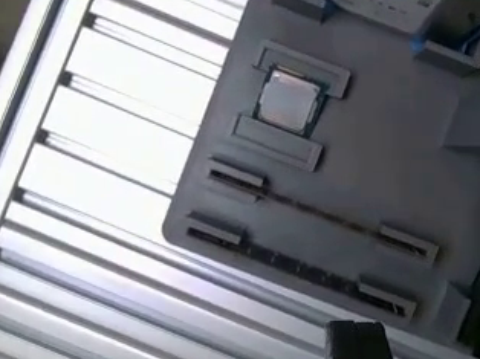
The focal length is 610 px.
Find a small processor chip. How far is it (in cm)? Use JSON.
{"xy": [286, 100], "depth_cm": 36.2}
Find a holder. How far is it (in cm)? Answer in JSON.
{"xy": [434, 196], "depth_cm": 37.1}
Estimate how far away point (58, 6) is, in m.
0.377
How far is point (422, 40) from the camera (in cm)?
35.8
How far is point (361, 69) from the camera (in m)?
0.369
